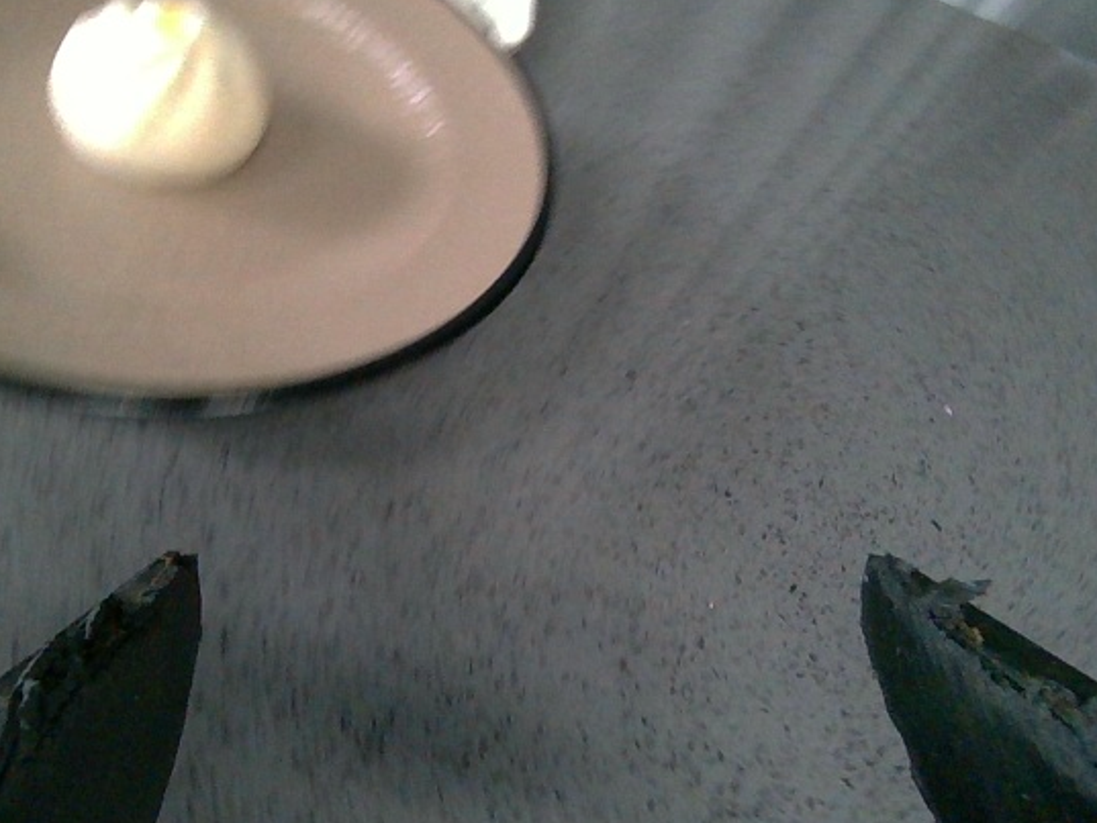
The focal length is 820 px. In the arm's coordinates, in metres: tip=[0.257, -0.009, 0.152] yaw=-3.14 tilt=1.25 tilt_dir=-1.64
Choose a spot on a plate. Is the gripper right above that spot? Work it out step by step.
Plate: at (378, 217)
Where the gripper would land: (362, 814)
Gap right in the picture ≈ -0.015 m
Gap up in the picture ≈ 0.166 m
Picture right, in the arm's axes = (cos(yaw), sin(yaw)) = (cos(-3.14), sin(-3.14)) = (-1.000, -0.002)
Picture up, in the arm's axes = (-sin(yaw), cos(yaw)) = (0.002, -1.000)
Move = gap right × picture right + gap up × picture up = -0.015 × (-1.000, -0.002) + 0.166 × (0.002, -1.000) = (0.015, -0.166) m
New position = tip + move = (0.257, -0.009) + (0.015, -0.166) = (0.272, -0.175) m
Length of the move = √(0.015² + (-0.166)²) = 0.167 m
Lined up (within 0.02 m)? 0.167 ≥ 0.02, so no
